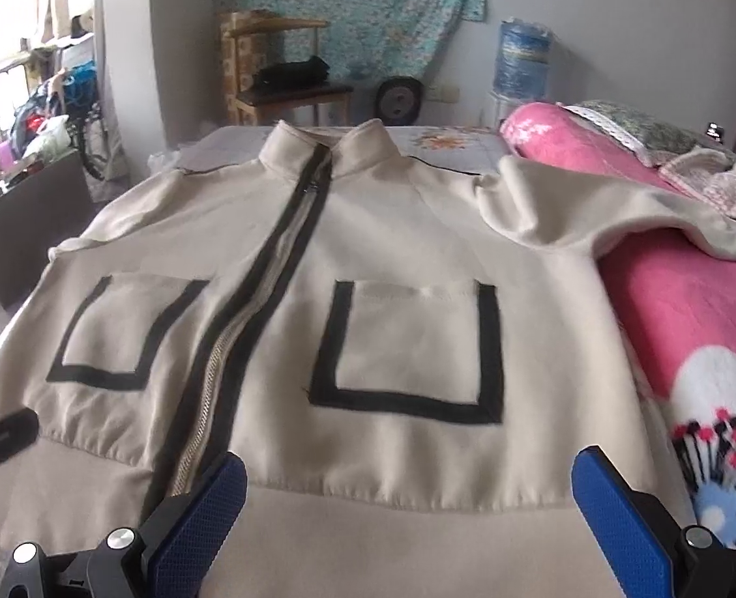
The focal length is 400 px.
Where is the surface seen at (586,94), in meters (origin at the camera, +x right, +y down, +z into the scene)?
(1.119, -1.139, 1.709)

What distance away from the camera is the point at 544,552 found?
0.505 ft

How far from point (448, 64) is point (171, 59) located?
1.349 metres

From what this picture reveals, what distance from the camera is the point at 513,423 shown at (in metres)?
0.224

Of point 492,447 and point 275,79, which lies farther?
point 275,79

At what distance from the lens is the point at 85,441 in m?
0.210

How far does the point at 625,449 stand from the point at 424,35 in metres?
2.093

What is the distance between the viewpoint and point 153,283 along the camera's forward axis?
0.350 m

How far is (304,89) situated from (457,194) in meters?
1.335

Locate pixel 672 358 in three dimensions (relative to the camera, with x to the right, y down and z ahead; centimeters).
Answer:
(23.5, 4.0, 24.3)

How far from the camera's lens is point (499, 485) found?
19.2cm

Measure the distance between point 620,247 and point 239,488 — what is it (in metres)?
0.425

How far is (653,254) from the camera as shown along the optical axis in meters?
0.352

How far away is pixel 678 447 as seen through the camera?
191 millimetres

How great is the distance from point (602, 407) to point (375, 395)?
0.147 m

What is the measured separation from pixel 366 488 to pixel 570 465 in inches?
4.57

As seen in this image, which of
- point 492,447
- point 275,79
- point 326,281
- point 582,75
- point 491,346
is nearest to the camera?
point 492,447

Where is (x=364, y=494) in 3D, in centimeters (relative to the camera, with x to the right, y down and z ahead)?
(-0.4, 10.3, 19.5)

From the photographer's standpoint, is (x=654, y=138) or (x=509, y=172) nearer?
(x=509, y=172)

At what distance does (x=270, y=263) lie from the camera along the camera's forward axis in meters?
0.374

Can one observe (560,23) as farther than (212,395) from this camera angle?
Yes

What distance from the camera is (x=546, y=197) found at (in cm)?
42.1

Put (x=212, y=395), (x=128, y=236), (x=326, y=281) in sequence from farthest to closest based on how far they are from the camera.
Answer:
(x=128, y=236) > (x=326, y=281) > (x=212, y=395)
